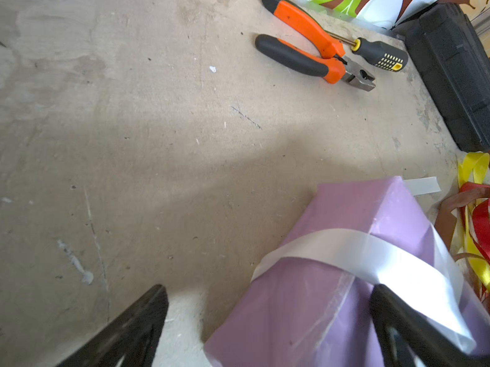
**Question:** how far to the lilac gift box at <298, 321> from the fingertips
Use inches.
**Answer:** 0.6 in.

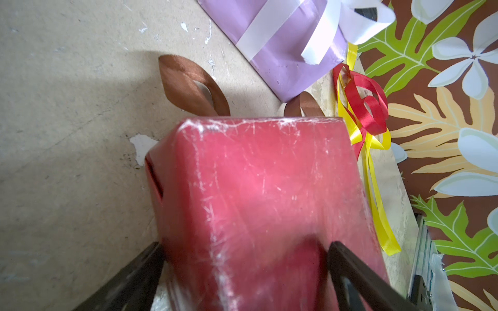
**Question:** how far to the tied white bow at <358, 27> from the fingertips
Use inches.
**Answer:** 7.4 in.

